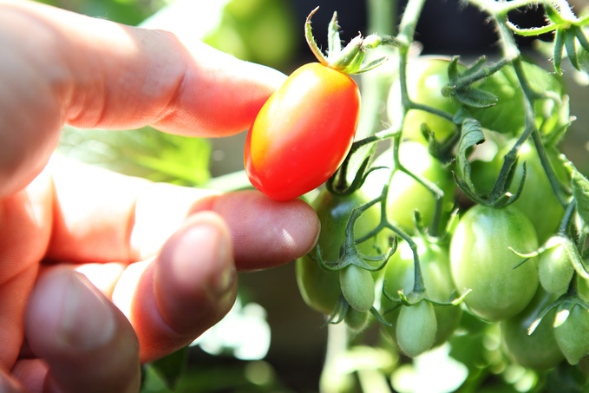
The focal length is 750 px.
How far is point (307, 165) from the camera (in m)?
0.180
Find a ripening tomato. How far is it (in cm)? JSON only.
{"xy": [303, 133], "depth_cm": 17.8}
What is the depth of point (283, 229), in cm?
19.5
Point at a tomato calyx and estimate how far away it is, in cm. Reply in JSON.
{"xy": [348, 52], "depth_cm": 18.2}
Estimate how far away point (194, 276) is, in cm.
16.0
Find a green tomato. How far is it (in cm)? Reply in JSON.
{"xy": [330, 245], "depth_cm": 20.0}
